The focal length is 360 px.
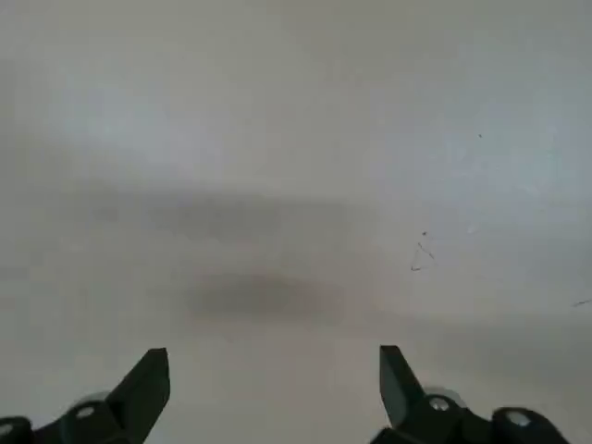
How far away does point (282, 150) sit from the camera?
28.5cm

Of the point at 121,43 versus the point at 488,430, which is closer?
the point at 488,430

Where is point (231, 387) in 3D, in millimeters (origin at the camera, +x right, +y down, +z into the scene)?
(-57, 143, 312)

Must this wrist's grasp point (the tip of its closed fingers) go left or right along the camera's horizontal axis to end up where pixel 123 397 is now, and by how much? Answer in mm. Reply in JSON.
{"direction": "left", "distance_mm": 43}

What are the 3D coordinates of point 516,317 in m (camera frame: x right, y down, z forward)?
(0.165, 0.071, 0.267)

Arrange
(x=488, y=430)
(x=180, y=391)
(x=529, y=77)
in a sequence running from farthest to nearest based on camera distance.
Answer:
(x=180, y=391)
(x=529, y=77)
(x=488, y=430)

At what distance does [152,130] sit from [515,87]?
11.17 inches

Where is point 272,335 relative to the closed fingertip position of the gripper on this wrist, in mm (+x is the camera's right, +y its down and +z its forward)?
(-12, 39, 146)

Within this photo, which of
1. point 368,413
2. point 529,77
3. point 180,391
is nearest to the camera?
point 529,77

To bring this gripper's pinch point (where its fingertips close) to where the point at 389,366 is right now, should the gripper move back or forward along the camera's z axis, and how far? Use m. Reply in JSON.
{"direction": "back", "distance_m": 0.036}

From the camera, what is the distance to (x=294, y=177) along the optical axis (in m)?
0.286

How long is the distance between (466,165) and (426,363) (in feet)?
0.512

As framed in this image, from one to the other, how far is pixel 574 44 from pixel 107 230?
389 millimetres

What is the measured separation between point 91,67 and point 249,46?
0.142 m

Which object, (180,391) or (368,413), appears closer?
(368,413)

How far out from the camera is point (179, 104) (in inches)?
11.68

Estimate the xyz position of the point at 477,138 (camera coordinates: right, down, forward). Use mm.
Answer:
(132, -62, 260)

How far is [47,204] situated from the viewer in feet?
1.071

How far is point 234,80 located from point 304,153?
0.082 metres

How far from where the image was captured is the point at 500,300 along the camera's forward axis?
0.268 meters

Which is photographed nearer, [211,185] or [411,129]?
[411,129]

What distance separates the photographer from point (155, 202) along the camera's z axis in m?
0.308

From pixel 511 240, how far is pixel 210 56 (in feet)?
0.898

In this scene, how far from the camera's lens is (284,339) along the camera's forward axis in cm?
30.0

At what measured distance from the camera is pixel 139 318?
12.64 inches

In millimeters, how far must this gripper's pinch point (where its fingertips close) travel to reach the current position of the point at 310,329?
145

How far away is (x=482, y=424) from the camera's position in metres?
0.095
